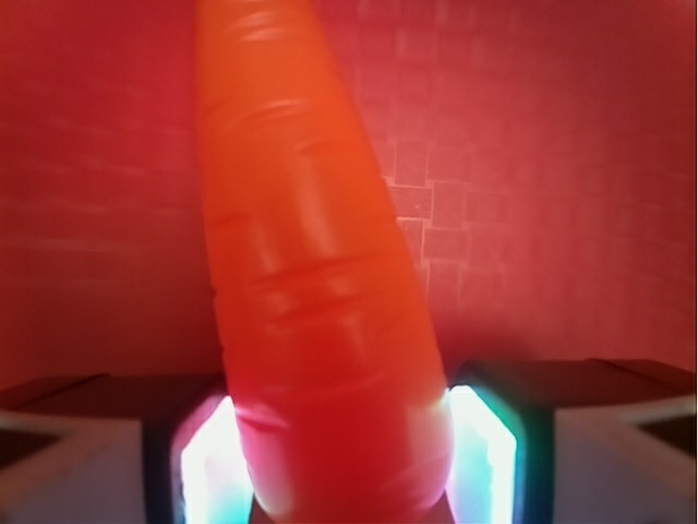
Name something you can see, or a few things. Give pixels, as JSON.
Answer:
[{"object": "carrot", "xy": [311, 273]}]

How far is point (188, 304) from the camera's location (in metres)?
0.086

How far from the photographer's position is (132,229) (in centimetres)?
8.4

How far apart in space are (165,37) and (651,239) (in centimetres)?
14.2

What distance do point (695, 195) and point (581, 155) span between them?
4.5 centimetres

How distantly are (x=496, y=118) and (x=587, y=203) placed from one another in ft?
0.113

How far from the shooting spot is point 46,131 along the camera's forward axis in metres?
0.080

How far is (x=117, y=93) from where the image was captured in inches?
3.22

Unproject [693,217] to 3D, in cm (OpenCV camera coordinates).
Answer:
(11.1, -1.5, 9.9)

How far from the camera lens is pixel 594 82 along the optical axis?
3.68 inches

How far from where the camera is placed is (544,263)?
94 mm

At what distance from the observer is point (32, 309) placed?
0.082 meters

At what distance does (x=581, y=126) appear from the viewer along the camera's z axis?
93 millimetres

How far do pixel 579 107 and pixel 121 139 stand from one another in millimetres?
119

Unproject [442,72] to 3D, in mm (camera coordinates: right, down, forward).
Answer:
(28, -49, 89)
